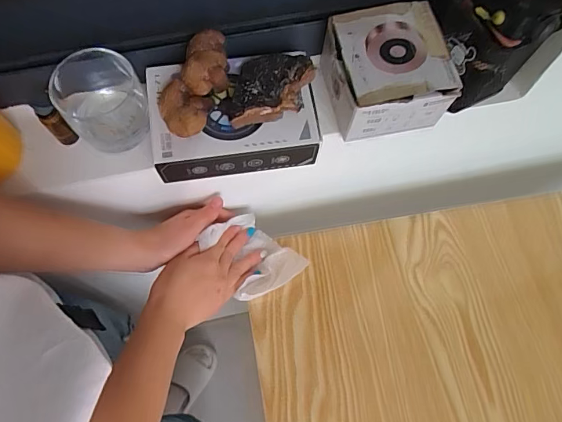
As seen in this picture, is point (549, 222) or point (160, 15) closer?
point (160, 15)

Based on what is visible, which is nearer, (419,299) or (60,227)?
(60,227)

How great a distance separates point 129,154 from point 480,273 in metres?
0.42

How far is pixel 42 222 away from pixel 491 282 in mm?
489

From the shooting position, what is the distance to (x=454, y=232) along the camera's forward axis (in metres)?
0.54

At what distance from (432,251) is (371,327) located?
12.6 centimetres

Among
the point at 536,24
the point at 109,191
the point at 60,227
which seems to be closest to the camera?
the point at 536,24

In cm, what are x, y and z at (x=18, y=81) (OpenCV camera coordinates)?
(-23.3, -11.5, 37.8)

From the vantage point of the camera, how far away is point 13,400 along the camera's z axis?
0.708 ft

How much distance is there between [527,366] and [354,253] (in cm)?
22.6

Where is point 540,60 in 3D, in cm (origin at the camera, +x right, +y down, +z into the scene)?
(24.7, -14.3, 41.0)

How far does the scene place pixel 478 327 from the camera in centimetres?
49.3

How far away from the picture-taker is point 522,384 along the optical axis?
468mm

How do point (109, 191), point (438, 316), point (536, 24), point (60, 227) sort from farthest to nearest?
point (438, 316), point (109, 191), point (60, 227), point (536, 24)

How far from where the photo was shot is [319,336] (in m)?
0.49

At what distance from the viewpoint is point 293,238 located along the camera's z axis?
53.0cm

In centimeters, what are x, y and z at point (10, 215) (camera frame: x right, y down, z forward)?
(-22.0, 0.3, 34.4)

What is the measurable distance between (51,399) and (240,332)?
1055mm

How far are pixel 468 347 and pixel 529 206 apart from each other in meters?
0.20

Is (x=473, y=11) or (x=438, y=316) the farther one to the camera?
(x=438, y=316)

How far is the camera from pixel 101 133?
399 mm

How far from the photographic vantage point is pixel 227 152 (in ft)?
1.24

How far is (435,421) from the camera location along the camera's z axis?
17.72 inches
